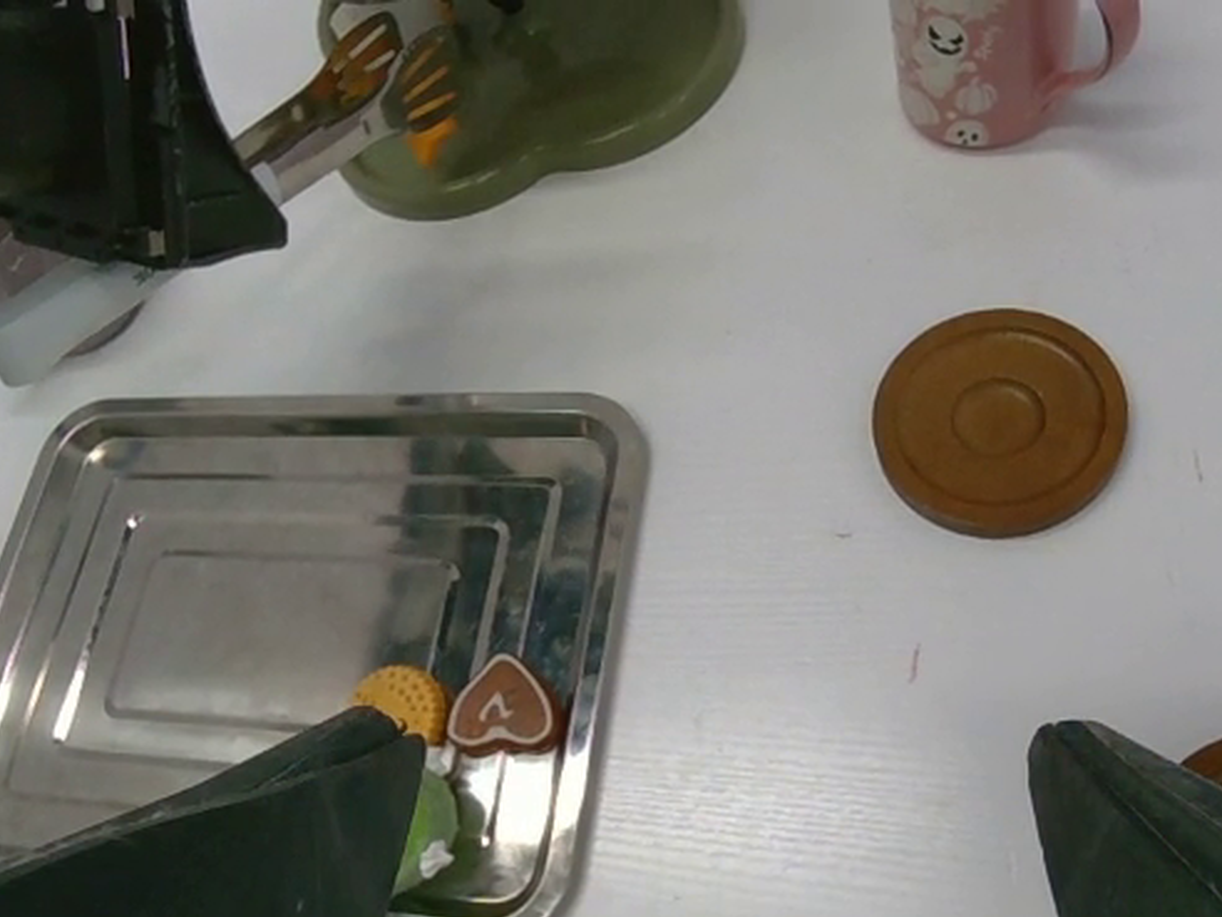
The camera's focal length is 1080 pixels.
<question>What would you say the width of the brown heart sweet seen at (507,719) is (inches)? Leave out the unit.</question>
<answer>1.7</answer>
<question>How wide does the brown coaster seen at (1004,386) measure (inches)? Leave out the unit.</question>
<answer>4.2</answer>
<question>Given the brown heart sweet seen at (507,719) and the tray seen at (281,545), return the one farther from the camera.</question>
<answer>tray</answer>
